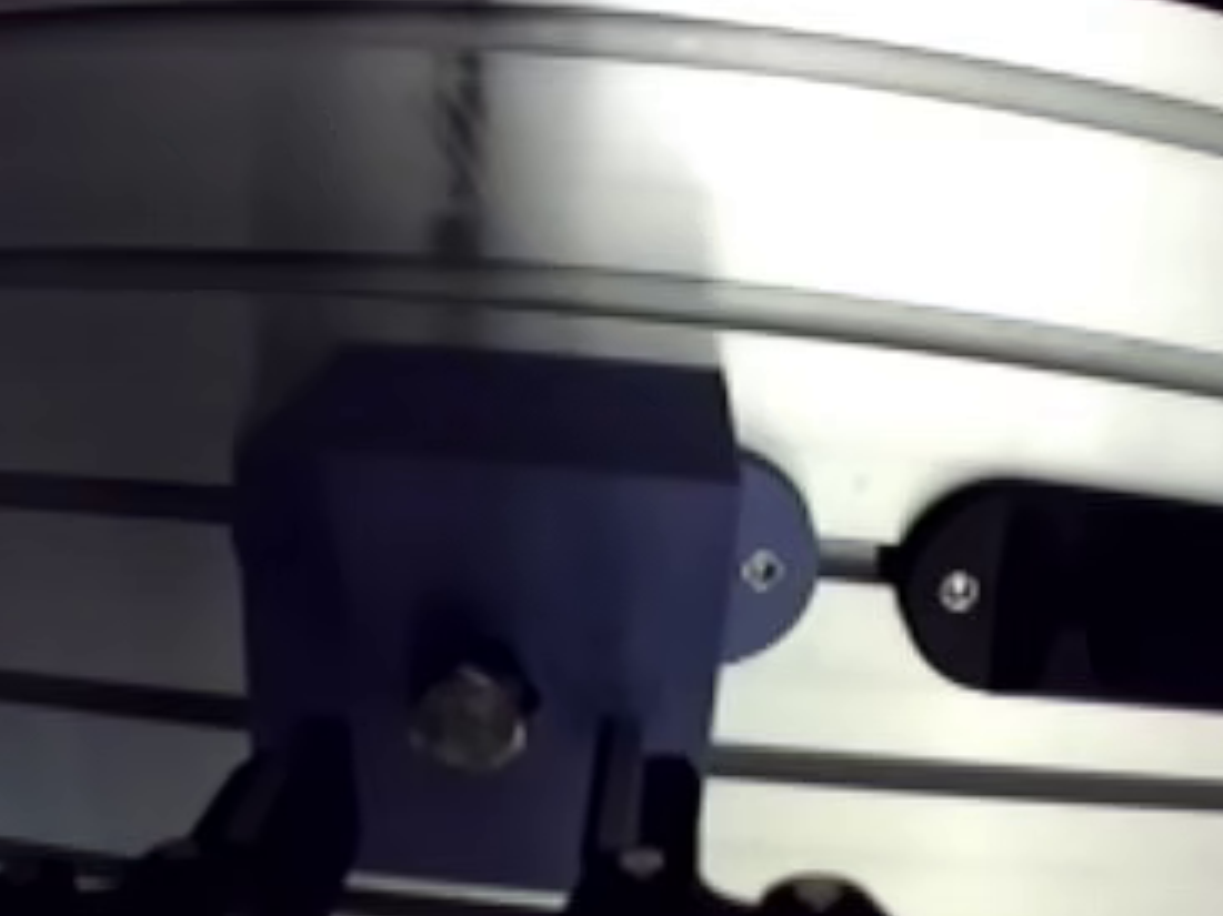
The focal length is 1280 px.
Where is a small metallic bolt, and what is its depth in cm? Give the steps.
Position in the image: (468, 721)
Opposite edges: (414, 717), (524, 717)
Size in pixels = 524 - 414 = 110 px
Actual size: about 1.6 cm
Distance from the camera = focal length * actual size / size in pixels = 1280 * 1.6 / 110 = 18.6 cm
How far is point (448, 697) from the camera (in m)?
0.185
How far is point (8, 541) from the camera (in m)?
0.256
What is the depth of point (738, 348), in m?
0.242
